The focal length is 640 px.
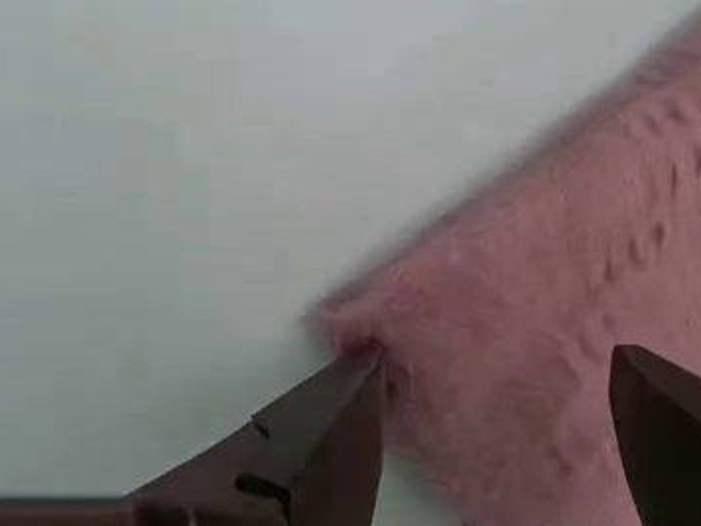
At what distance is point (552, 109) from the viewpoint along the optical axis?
0.460 ft

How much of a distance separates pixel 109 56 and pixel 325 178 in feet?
0.143

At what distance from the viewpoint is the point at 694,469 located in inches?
2.82

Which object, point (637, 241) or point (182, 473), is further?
point (637, 241)

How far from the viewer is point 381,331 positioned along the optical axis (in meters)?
0.109

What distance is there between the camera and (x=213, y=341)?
11.7 cm

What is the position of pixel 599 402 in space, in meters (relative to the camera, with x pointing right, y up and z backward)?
(0.048, -0.027, -0.118)

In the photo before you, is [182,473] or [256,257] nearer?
[182,473]

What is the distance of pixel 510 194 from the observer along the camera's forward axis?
0.385ft

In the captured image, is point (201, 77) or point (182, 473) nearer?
point (182, 473)

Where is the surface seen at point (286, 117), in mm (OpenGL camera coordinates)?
(-12, 28, -126)

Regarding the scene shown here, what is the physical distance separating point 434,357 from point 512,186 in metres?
0.036

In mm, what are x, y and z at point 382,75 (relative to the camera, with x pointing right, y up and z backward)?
(7, 39, -132)

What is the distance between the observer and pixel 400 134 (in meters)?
0.131

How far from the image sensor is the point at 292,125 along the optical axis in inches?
4.97

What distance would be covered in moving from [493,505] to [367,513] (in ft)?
0.117

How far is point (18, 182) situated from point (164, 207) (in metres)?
0.023

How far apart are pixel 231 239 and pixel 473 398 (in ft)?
0.173

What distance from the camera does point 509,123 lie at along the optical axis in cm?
13.7

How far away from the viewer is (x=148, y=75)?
121 millimetres

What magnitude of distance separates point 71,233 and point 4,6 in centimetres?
4.1
